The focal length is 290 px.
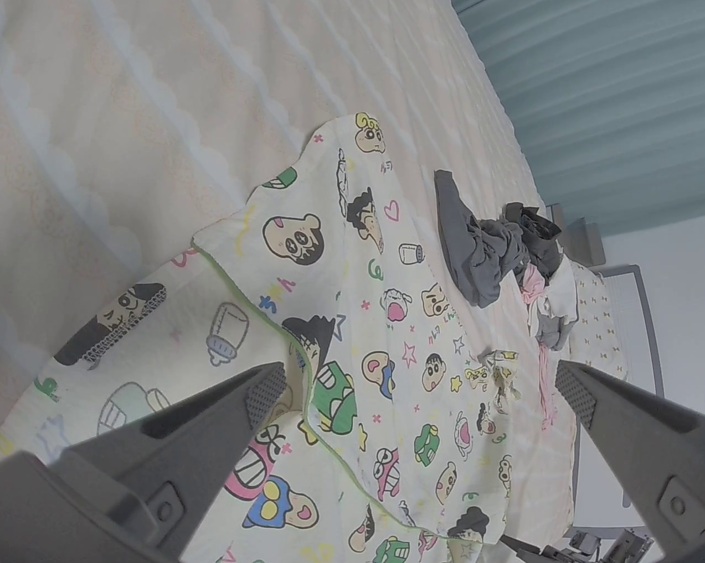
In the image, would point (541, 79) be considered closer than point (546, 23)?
No

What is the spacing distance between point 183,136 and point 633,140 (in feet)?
5.756

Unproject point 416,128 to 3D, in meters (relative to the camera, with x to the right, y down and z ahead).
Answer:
(0.085, -0.216, 0.360)

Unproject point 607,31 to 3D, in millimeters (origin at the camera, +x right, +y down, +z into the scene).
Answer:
(976, -970, 558)

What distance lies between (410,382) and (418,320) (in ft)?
0.223

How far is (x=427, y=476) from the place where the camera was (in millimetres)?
282

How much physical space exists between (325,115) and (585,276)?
1562 millimetres

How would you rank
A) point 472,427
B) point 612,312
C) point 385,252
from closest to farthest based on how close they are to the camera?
1. point 385,252
2. point 472,427
3. point 612,312

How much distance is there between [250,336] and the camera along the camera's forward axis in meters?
0.187

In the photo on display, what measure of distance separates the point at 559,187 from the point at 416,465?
67.07 inches

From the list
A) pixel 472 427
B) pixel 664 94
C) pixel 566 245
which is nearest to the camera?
pixel 472 427

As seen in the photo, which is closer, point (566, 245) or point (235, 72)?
point (235, 72)

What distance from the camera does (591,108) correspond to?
86.5 cm

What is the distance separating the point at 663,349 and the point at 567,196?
3.448 ft

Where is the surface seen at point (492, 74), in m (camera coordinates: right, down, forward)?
(0.594, -0.916, 0.956)

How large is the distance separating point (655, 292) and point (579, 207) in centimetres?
72.7

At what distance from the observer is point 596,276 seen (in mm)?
1230

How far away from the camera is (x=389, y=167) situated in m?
0.298

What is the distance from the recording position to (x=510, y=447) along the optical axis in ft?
1.282

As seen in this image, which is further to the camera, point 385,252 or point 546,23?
point 546,23

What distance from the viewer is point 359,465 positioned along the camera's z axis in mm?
221

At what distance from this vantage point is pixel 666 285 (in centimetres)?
102.9

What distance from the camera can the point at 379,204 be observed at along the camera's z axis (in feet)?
0.929
